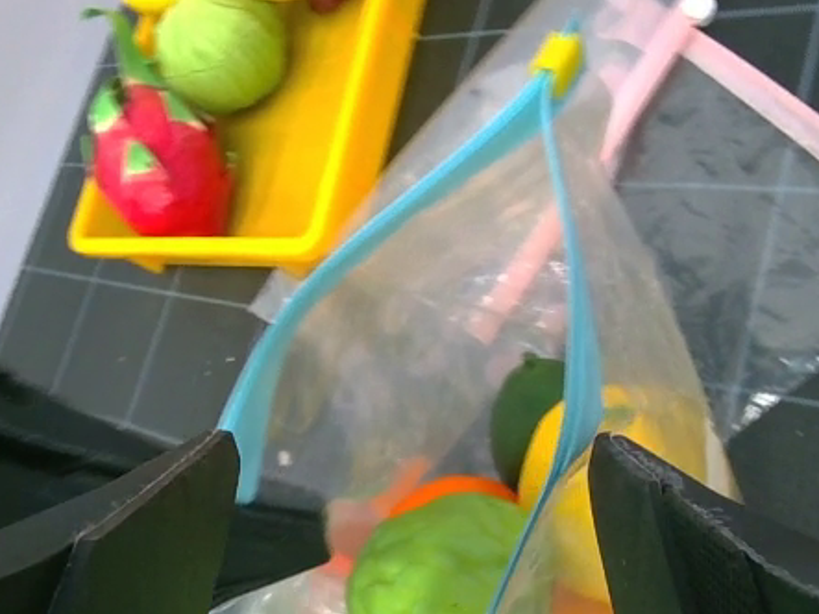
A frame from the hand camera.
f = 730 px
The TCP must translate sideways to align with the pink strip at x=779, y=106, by 19 cm right.
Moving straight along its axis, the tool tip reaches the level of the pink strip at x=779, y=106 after 27 cm.
